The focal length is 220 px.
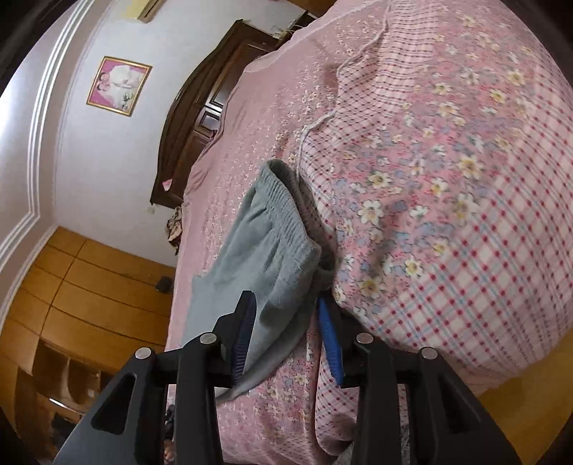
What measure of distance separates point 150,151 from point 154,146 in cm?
5.9

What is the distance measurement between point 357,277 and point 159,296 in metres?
2.395

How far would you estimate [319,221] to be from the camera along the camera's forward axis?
12.2cm

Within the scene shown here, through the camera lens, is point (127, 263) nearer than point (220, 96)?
No

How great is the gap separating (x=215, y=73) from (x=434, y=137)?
2.043 metres

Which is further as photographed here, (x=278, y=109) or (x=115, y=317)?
(x=115, y=317)

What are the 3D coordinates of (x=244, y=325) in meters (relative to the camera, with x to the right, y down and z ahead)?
(-0.019, 0.038, 0.093)

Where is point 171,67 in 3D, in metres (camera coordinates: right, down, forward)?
(-1.025, -1.539, 1.304)

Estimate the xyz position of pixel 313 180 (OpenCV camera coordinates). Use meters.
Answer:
(0.016, -0.036, 0.128)

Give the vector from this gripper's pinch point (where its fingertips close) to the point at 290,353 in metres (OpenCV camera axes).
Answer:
(0.001, 0.039, 0.004)

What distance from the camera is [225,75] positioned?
1.434 m

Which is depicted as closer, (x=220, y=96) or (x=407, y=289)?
(x=407, y=289)

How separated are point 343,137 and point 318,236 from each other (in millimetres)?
57

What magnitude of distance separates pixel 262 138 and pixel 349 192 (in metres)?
0.252

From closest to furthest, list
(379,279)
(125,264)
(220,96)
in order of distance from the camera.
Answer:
(379,279) < (220,96) < (125,264)

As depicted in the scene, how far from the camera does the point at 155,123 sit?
1565 millimetres

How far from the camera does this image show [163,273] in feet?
7.286

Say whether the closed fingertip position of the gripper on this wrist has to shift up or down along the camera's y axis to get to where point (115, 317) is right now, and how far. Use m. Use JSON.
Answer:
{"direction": "down", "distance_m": 0.694}

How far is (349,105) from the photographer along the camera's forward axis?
0.409 ft

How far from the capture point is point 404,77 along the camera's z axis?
9.5 cm

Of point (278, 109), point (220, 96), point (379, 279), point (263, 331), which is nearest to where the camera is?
point (379, 279)

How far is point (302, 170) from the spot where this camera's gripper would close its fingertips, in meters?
0.088

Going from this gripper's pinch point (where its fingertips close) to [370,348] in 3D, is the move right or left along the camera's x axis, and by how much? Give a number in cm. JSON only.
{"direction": "right", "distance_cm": 2.9}

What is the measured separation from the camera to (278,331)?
0.132 meters

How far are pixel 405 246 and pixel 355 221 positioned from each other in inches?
0.97

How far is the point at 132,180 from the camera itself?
1.779 meters

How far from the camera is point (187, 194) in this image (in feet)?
5.273
